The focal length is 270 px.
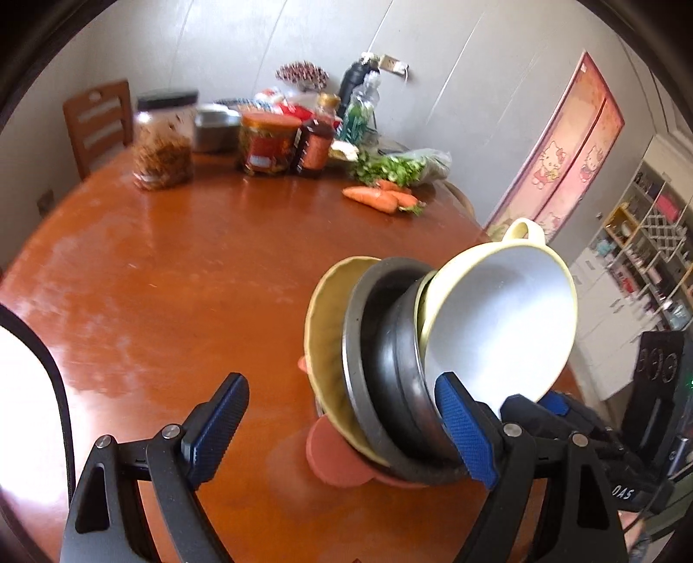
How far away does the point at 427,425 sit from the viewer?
10.4cm

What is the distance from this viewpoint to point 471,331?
0.152m

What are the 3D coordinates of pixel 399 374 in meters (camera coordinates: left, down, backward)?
(-0.025, 0.032, -0.114)

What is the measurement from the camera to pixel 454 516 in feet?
0.474

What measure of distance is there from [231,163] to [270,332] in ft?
1.148

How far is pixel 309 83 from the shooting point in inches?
28.41

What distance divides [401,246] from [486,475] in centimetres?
33.9

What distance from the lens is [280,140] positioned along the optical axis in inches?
13.91

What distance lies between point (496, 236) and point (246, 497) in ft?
6.756

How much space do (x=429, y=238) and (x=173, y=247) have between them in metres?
0.377

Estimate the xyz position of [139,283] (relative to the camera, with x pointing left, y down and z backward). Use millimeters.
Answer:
(187, -17, -190)

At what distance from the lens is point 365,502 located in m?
0.142

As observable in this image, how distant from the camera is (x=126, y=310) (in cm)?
16.9

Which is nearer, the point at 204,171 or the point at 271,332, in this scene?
the point at 271,332

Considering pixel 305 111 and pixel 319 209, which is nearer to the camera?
pixel 319 209

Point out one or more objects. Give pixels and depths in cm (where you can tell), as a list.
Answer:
- yellow bowl (497,320): 14.7 cm
- brown round table (173,282): 20.5 cm
- red plate (328,459): 13.0 cm
- dark steel bowl (399,368): 11.5 cm
- steel plate (359,328): 12.3 cm
- wooden chair (98,121)

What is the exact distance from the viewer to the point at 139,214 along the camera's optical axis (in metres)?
0.244

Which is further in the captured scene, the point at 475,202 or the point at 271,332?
the point at 475,202
